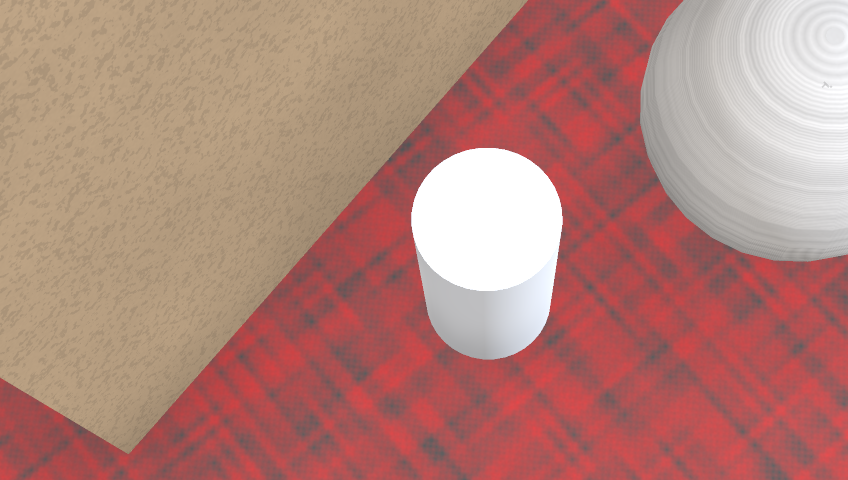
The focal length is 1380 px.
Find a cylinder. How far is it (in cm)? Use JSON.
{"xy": [487, 250], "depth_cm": 28.2}
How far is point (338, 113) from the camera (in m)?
0.31
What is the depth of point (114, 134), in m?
0.23
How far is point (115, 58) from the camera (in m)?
0.21
